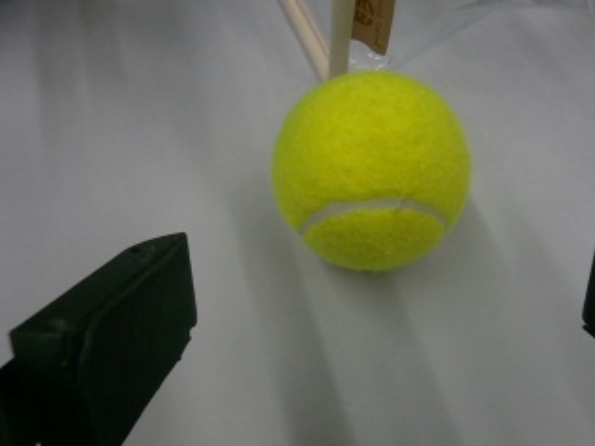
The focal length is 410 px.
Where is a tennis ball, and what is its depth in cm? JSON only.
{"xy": [372, 157], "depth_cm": 11.0}
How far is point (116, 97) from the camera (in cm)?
19.5
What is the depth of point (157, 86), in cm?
19.9
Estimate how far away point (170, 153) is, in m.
0.18
